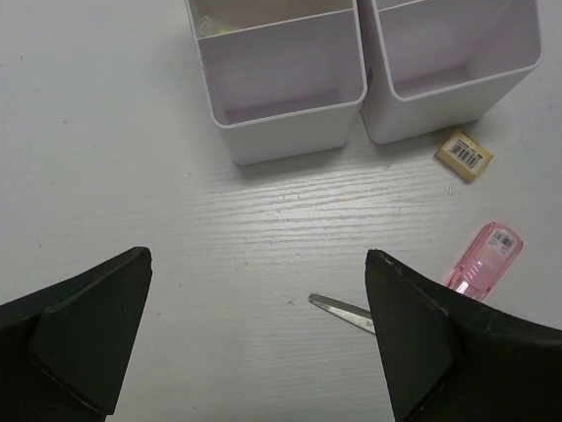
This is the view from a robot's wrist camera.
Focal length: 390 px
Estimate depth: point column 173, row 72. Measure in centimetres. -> ~32.1 centimetres
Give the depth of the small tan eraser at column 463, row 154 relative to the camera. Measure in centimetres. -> ~28.1 centimetres
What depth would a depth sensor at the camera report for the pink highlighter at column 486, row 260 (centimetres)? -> ~26.4 centimetres
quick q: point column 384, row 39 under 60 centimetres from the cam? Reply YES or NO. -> YES
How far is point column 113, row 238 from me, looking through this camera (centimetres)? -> ~29.1 centimetres
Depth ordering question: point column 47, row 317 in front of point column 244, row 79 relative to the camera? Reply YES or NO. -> YES
